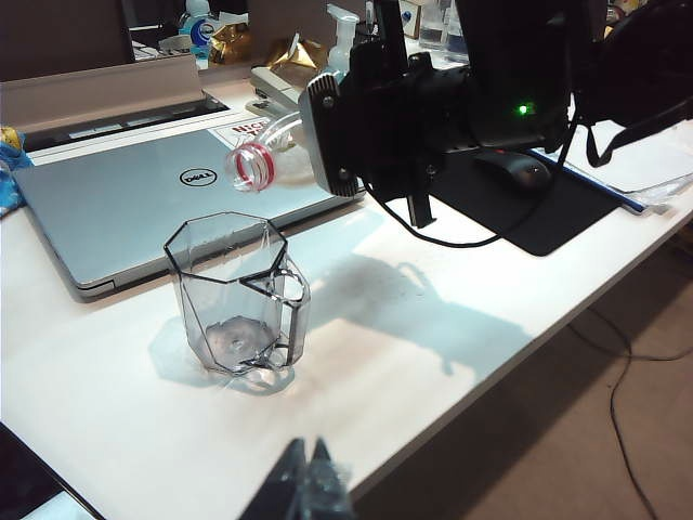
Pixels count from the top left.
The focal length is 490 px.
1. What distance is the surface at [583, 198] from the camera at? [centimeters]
63.2
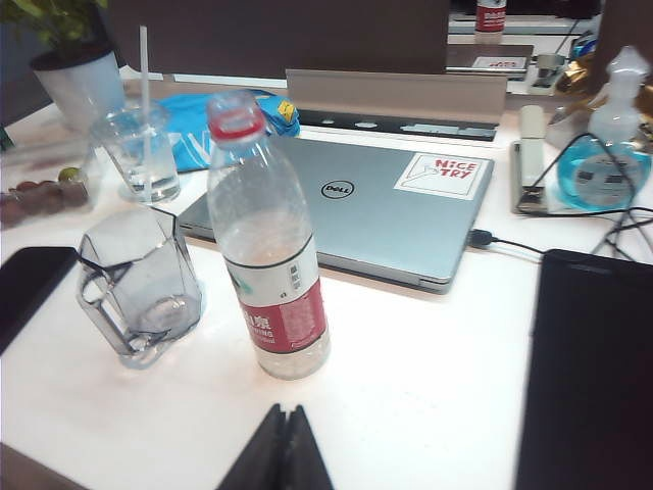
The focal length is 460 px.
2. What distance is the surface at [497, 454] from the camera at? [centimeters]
31.1
